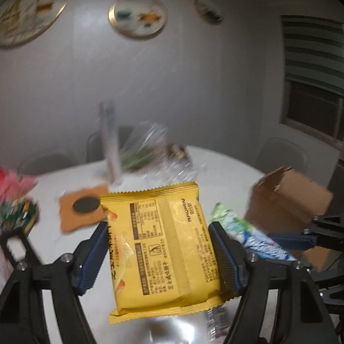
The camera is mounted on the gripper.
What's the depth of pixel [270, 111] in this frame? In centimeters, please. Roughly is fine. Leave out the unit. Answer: 178
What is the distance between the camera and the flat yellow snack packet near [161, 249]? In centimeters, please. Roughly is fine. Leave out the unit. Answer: 9
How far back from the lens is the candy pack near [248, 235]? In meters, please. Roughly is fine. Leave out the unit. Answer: 0.15
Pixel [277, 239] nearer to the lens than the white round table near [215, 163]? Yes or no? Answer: yes
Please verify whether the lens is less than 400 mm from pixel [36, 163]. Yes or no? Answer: no
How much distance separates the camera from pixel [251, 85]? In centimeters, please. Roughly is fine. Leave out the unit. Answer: 158
